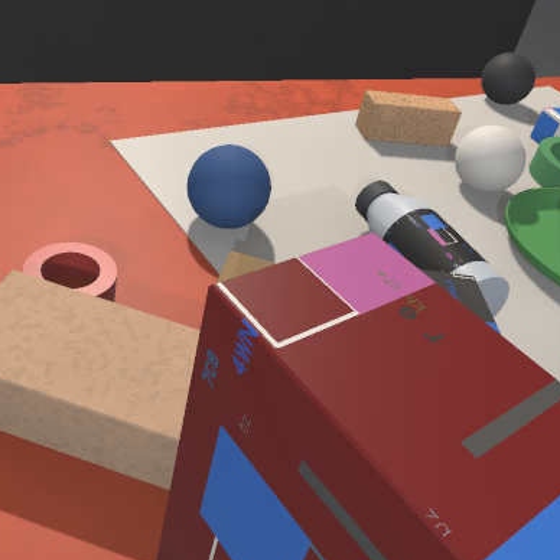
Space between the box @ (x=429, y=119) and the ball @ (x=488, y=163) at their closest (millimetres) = 43 mm
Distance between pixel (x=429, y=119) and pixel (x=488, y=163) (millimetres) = 94 mm
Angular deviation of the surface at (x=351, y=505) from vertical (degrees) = 0°
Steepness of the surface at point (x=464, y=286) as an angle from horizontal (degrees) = 0°
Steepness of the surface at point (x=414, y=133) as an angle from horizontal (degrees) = 90°
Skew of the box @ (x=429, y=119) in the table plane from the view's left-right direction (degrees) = 12°
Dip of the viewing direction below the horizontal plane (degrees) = 38°
